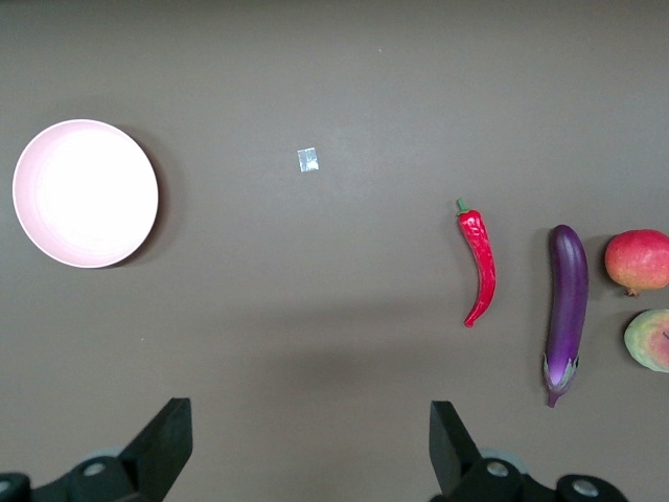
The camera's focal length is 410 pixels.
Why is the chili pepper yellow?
The chili pepper is actually red, with a green stem.

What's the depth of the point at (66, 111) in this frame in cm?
About 55.9cm

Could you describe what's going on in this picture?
A robot gripper's two dark fingers reach in from the bottom edge over a plain grey surface. A pale pink plate sits on the left, and on the right are a red chili pepper, a purple eggplant, a red pomegranate and a round green and pink fruit. A small shiny silver square lies near the top middle.

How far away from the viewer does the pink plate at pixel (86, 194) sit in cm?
About 56.1cm

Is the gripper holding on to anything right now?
No, nothing

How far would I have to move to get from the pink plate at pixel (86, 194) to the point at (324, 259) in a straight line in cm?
About 34.5cm

